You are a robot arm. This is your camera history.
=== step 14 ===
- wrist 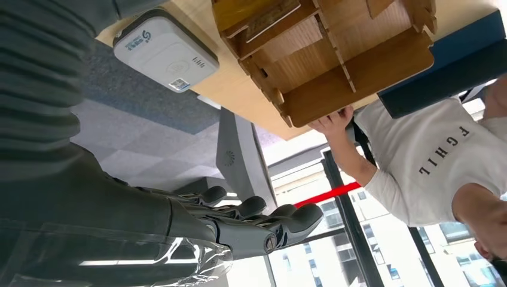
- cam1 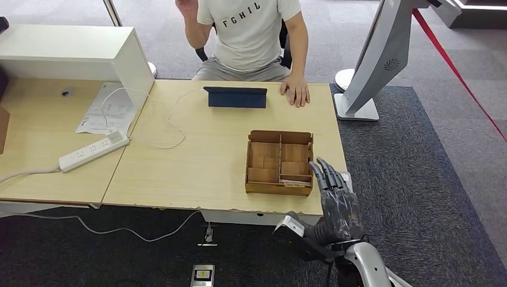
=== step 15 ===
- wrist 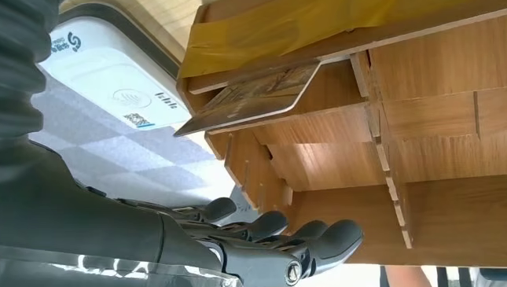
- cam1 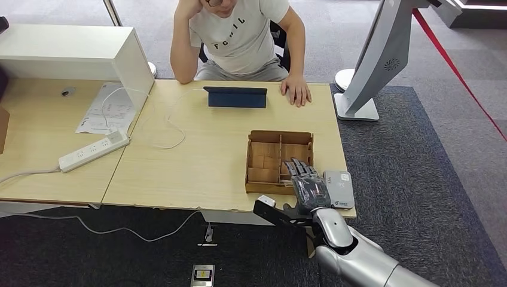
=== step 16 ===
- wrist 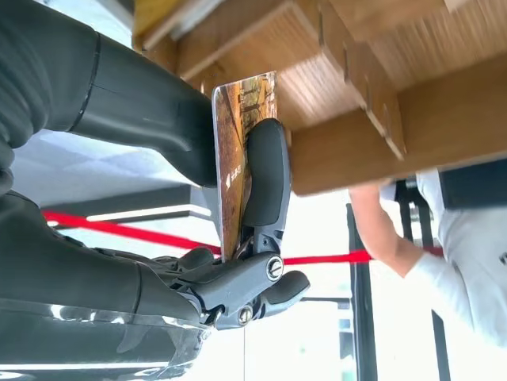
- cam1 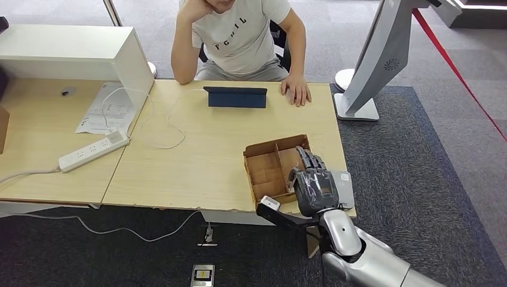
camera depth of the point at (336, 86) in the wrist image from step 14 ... 371 millimeters
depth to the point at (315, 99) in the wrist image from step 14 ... 382 millimeters
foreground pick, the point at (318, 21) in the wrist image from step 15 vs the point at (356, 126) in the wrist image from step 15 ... The point at (318, 21) in the wrist image from step 15
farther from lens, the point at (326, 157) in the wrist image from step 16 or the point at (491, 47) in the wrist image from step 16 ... The point at (326, 157) in the wrist image from step 16
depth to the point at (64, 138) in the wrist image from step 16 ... 2420 millimeters
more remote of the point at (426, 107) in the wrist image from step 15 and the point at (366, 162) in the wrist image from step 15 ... The point at (366, 162) in the wrist image from step 15
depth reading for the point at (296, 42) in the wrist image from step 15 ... 172 millimeters
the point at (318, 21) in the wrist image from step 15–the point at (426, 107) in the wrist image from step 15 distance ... 87 millimeters
